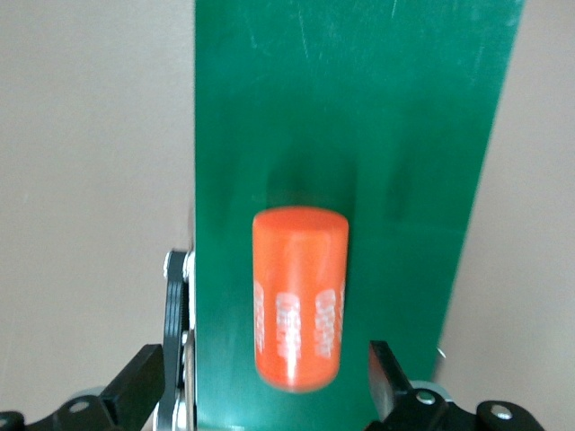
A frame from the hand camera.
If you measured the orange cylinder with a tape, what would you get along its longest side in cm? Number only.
9.3
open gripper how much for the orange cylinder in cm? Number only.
4.5
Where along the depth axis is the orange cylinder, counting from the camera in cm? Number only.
15.8
